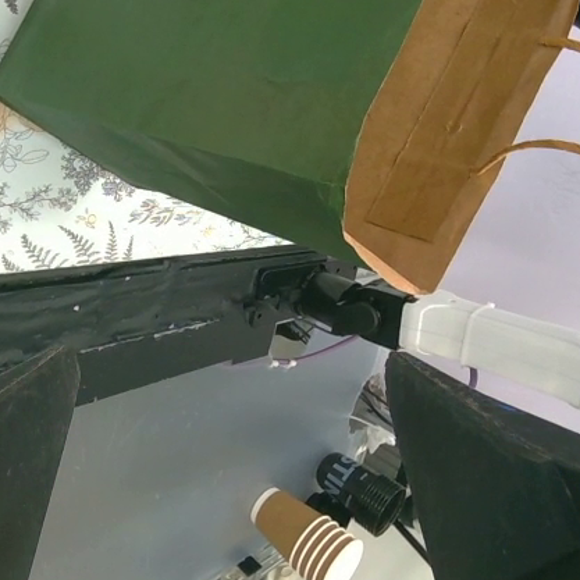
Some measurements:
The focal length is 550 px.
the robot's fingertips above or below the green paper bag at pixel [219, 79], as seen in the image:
below
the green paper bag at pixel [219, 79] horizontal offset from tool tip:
5 mm left
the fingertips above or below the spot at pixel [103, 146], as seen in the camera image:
below
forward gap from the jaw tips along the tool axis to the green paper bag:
116 mm
